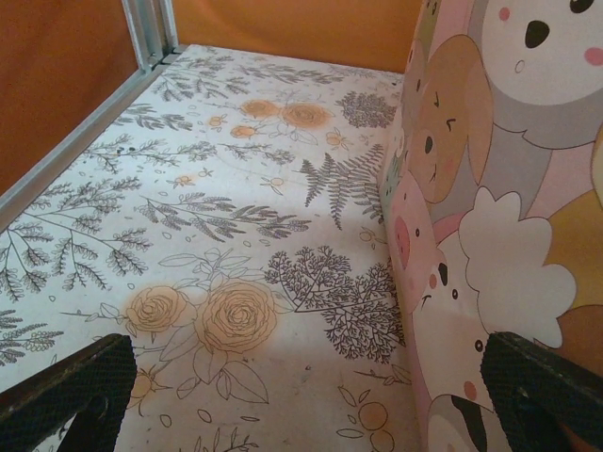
* **the spot at pixel (323, 52) depth (centimeters):** 43
* **which nearer the spot at pixel (517, 316) or the spot at pixel (337, 146):** spot at pixel (517, 316)
* **the spot at pixel (352, 221) distance to camera (centimeters):** 23
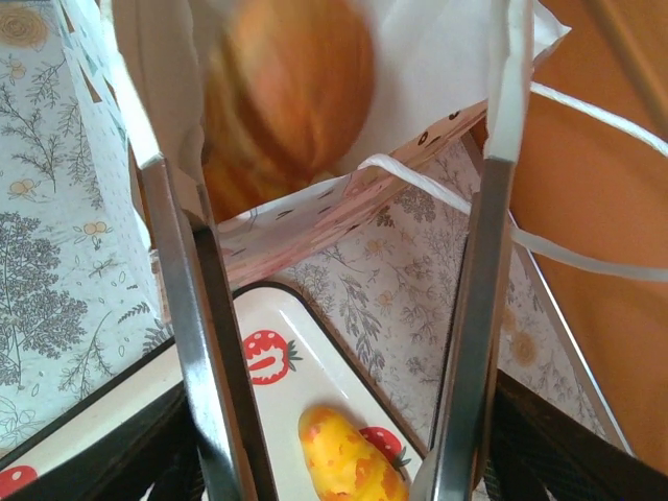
* **the spot at pixel (593, 62) depth (centimeters):** 42
* **which nearer the spot at pixel (73, 156) or the spot at pixel (404, 356):** spot at pixel (73, 156)
* **the spot at pixel (256, 315) distance to camera (centimeters):** 36
